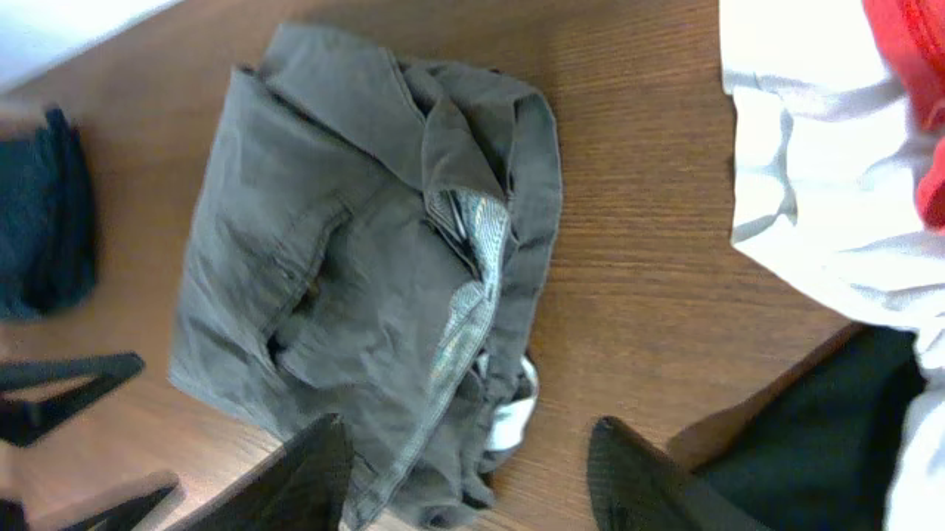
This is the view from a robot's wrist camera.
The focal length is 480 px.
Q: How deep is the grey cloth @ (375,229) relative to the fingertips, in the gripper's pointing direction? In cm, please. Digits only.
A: 17.9
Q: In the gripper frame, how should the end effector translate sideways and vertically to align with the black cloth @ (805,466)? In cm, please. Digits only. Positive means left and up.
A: -13.6, -8.4
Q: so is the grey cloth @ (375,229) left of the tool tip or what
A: Yes.
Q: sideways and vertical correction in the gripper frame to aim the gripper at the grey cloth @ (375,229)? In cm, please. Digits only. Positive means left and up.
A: 5.3, -2.2
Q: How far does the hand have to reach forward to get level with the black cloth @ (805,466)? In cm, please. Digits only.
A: 7.0
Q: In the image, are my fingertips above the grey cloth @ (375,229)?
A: No.
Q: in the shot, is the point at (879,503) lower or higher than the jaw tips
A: Lower.
